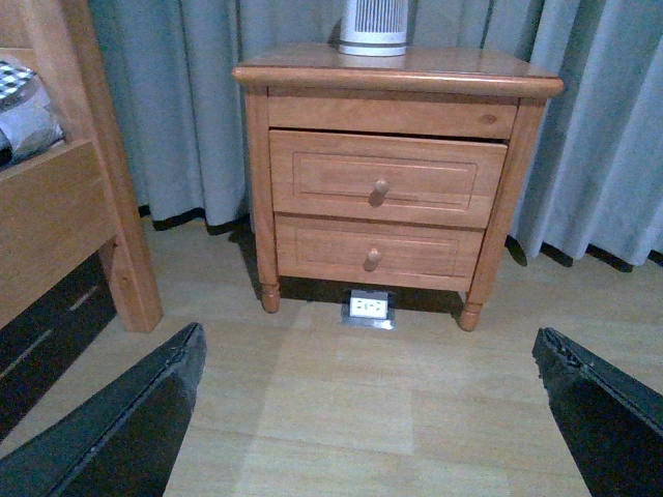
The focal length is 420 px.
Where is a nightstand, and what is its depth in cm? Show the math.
Pixel: (390, 161)
Edge pixels: (250, 169), (518, 193)
Span in pixels = √((518 − 250)² + (193 − 169)²) = 269 px
Actual span ≈ 43.3 cm
Distance from the camera = focal length × actual span ÷ span in pixels = 420 × 43.3 ÷ 269 = 67.6 cm
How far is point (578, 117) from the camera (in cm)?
85.3
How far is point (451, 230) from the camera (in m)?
0.71
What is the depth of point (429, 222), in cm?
69.9
